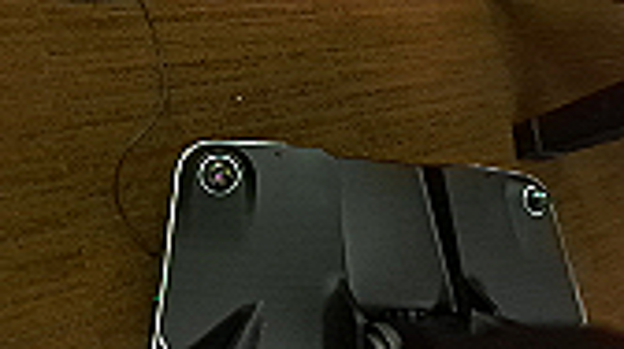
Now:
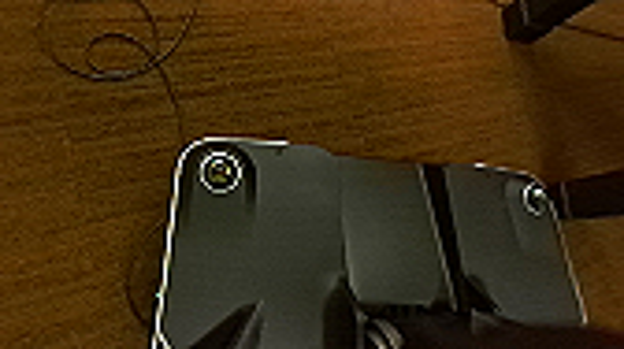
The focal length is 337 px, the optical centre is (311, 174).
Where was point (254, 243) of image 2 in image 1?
[254, 245]
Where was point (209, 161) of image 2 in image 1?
[209, 164]
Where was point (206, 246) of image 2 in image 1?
[206, 248]
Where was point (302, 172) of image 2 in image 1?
[302, 175]
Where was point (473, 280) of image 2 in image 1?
[473, 282]
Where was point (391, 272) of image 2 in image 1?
[391, 275]
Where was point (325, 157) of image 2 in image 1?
[325, 161]
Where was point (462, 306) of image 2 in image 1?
[462, 307]
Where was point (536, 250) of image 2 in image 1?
[536, 252]
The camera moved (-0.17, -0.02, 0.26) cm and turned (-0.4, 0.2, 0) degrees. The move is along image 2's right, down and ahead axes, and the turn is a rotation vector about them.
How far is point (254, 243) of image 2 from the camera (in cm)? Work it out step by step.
Match in image 1: (254, 245)
Lens distortion: small
Corrected for the turn = (254, 245) rotated by (0.4, -0.2, 0) degrees = (253, 243)
Shift in x = 253 - 254 = -1 px, too small to triangulate
Estimated depth: about 44.2 cm
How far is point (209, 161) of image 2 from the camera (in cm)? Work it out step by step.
Match in image 1: (209, 164)
Lens distortion: small
Corrected for the turn = (209, 164) rotated by (0.4, -0.2, 0) degrees = (208, 162)
Shift in x = 208 - 209 = -1 px, too small to triangulate
Estimated depth: about 45.6 cm
